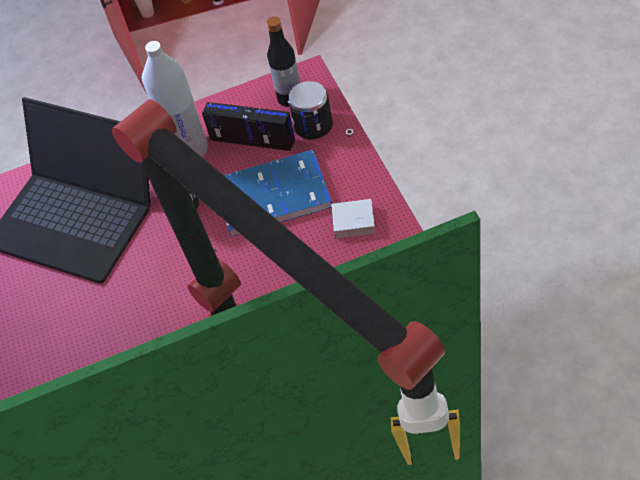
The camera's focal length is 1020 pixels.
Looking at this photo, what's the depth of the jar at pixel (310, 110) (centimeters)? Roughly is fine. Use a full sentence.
From the lens, the jar at pixel (310, 110) is about 219cm away.
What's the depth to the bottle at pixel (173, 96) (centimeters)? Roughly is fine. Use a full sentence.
The camera is separated from the bottle at pixel (173, 96) by 211cm.
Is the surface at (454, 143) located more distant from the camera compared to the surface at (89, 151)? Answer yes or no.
Yes.
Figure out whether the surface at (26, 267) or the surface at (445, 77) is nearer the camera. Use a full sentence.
Of the two, the surface at (445, 77) and the surface at (26, 267), the one nearest the camera is the surface at (26, 267).
